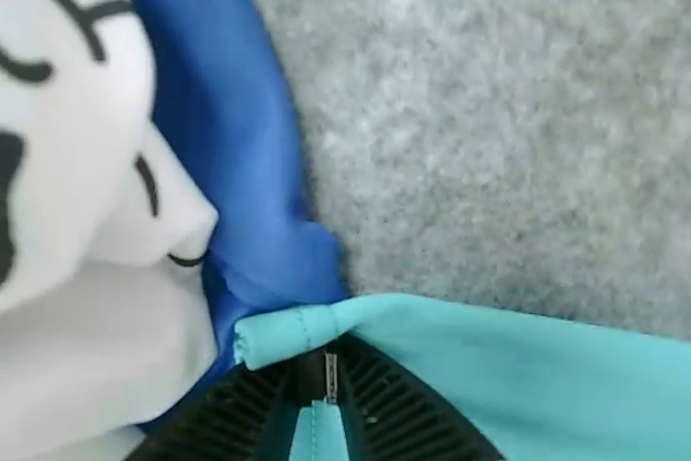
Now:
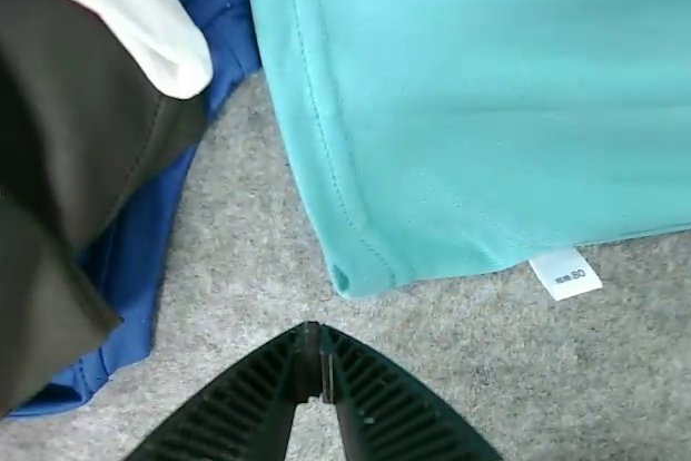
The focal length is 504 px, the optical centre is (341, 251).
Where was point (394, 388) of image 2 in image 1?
on the gripper
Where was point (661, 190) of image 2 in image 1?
out of view
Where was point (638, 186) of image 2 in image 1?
out of view
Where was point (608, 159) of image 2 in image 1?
out of view
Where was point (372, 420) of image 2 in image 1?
on the gripper
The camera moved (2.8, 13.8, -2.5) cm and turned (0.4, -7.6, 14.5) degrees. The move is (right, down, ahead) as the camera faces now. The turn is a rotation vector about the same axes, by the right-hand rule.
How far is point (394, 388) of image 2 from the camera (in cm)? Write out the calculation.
In image 1: it moves with the camera, so can't triangulate
Estimated depth ≈ 10.3 cm
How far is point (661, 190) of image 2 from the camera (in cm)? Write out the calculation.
In image 1: out of view, so can't triangulate
Estimated depth ≈ 16.0 cm
